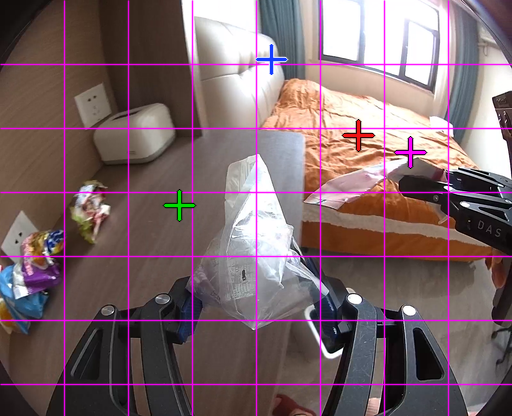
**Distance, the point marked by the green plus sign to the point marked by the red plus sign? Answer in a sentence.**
The distance from the point marked by the green plus sign to the point marked by the red plus sign is 1072 mm.

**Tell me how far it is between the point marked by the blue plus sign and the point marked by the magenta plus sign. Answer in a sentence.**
The vector from the point marked by the blue plus sign to the point marked by the magenta plus sign has a length of 1235 mm.

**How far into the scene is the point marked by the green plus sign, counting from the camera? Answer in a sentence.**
Along the camera's viewing axis, the point marked by the green plus sign is 242 mm out.

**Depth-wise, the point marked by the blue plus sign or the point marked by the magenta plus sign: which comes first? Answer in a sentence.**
Comparing how far the point marked by the blue plus sign and the point marked by the magenta plus sign are from the camera, the nearer is the point marked by the magenta plus sign.

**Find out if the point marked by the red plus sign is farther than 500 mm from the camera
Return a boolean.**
true

